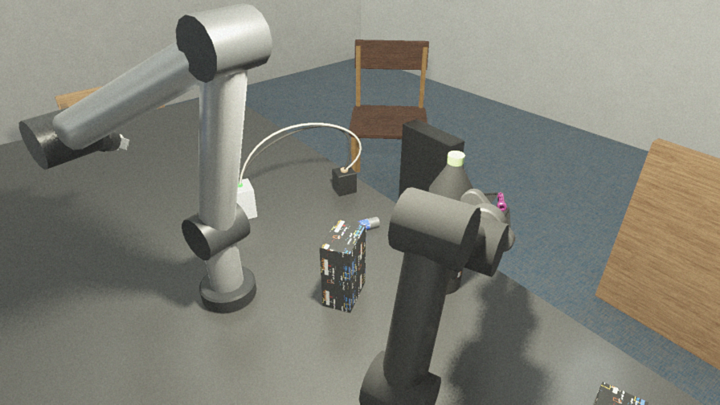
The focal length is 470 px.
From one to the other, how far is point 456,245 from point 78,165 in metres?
1.380

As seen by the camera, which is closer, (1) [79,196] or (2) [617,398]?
(2) [617,398]

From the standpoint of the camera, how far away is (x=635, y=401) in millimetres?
766

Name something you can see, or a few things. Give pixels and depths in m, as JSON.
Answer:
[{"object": "battery", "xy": [370, 222], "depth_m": 1.189}, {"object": "box", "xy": [343, 265], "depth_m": 0.899}]

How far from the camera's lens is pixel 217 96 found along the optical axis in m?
0.675

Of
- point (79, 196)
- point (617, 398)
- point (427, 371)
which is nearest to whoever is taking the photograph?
point (427, 371)

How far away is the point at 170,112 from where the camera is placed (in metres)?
1.840

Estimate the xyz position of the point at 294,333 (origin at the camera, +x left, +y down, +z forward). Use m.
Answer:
(0.127, 0.254, 0.918)

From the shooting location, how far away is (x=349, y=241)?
2.986 feet

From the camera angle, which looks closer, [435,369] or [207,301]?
[435,369]

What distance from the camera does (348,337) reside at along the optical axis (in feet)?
2.985

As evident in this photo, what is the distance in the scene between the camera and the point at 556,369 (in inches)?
33.52

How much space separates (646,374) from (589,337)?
0.352 ft

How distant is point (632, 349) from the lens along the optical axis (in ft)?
6.324

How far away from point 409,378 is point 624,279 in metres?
1.785

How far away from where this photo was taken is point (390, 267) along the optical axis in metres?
1.080

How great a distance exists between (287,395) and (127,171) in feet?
3.174

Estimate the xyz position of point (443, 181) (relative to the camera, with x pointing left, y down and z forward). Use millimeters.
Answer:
(-157, -40, 886)
